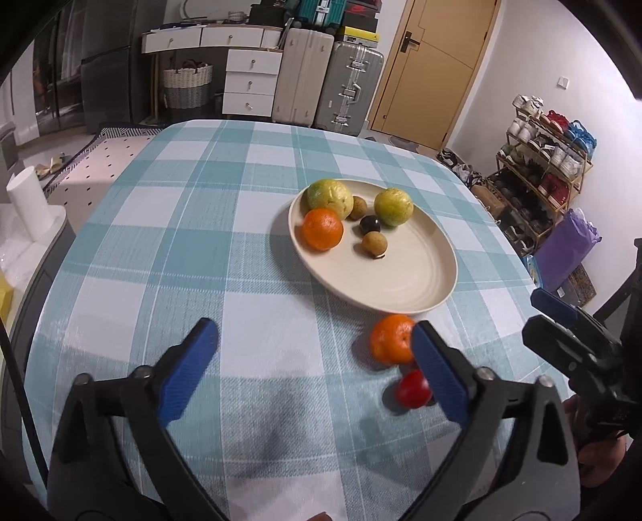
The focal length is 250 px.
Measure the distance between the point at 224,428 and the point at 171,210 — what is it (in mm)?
261

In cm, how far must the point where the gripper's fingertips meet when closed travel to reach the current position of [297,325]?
9.5

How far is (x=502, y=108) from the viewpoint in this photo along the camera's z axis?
1612mm

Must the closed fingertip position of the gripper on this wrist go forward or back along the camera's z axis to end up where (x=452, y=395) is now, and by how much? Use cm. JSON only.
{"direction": "back", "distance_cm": 6.5}

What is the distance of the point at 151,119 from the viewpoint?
5.015ft

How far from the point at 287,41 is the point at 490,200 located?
1.895m

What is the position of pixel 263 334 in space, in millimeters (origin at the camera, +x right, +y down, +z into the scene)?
(-46, 73, 204)

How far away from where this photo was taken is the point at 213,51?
124.1 centimetres

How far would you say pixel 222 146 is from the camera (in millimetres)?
417

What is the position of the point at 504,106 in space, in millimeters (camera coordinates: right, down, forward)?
(1886, -1444, 1584)

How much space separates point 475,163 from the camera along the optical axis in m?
2.112

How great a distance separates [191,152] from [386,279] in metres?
0.388

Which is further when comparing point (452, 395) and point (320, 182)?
point (320, 182)

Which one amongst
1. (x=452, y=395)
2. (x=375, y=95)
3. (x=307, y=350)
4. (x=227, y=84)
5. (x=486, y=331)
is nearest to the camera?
(x=452, y=395)

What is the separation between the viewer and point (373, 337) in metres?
0.200

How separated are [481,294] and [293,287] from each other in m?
0.279

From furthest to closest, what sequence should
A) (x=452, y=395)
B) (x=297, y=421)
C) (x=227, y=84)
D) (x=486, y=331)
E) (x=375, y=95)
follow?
(x=375, y=95) > (x=227, y=84) > (x=486, y=331) > (x=297, y=421) > (x=452, y=395)

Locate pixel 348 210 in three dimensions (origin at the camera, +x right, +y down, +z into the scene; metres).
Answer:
(0.041, -0.050, 0.298)

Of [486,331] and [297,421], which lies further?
[486,331]

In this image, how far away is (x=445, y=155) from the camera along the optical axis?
2.280m

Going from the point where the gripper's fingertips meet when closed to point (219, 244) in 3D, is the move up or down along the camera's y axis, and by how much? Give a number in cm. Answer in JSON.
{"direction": "up", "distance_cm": 4.2}

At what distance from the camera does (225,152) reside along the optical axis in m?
0.403

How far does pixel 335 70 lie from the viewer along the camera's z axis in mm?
1442

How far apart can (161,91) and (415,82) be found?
235.0 cm

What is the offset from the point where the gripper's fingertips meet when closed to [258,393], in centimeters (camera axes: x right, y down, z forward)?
(-4.5, 7.8, 3.7)

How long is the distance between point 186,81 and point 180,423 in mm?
1961

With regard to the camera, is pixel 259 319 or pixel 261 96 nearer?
pixel 259 319
